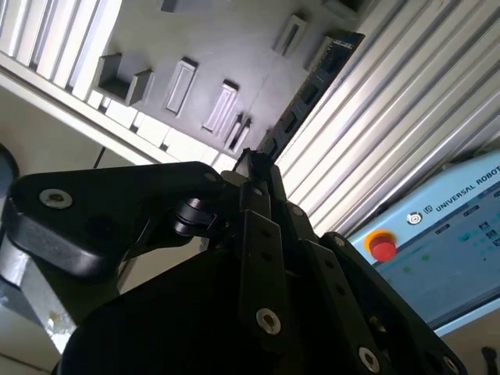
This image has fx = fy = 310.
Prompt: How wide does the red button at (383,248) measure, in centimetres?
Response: 2.7 centimetres.

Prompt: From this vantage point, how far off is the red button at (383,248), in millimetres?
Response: 355 millimetres.

